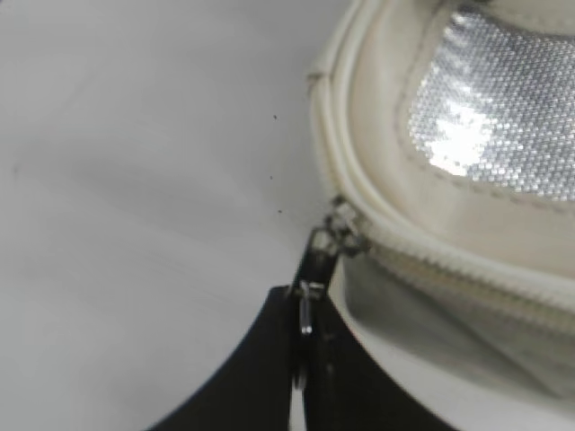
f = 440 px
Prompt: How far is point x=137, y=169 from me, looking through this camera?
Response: 27 centimetres.

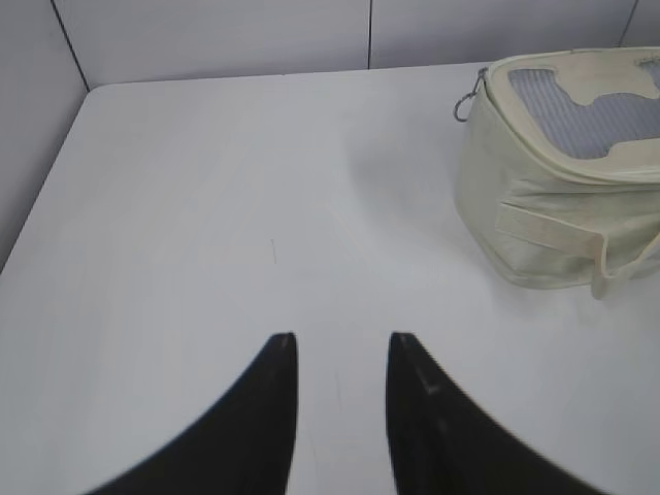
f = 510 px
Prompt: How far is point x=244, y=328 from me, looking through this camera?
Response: 43 centimetres.

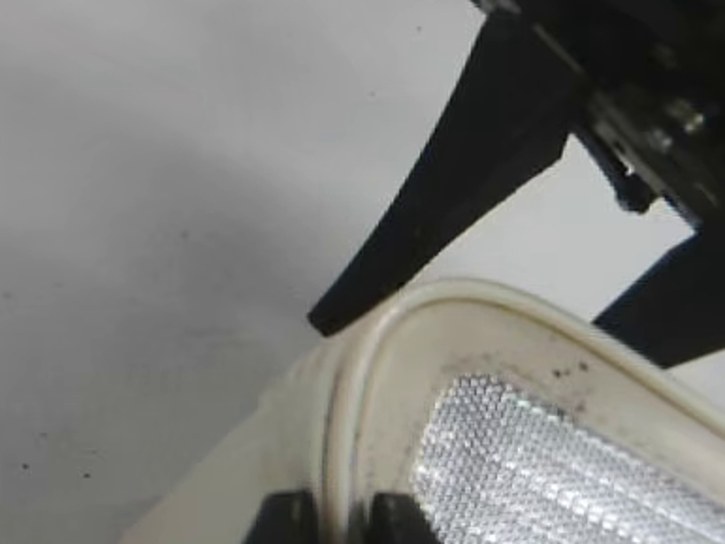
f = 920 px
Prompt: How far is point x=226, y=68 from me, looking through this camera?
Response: 34 centimetres.

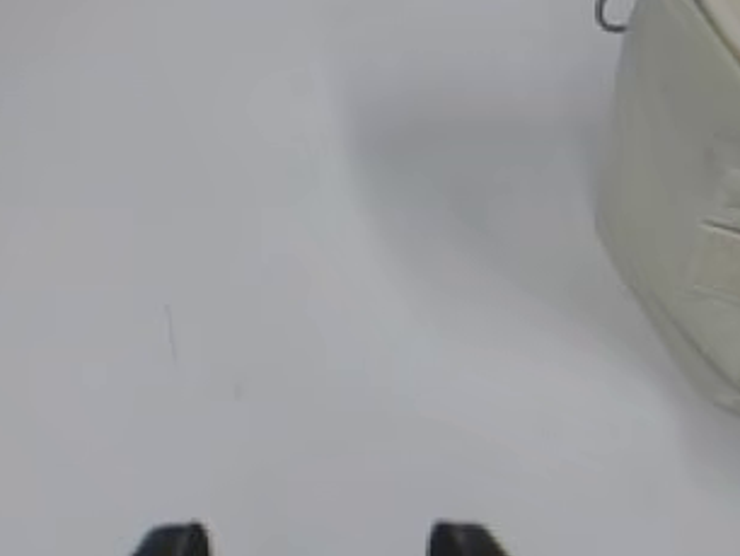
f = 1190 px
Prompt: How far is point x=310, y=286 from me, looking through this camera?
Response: 50 centimetres.

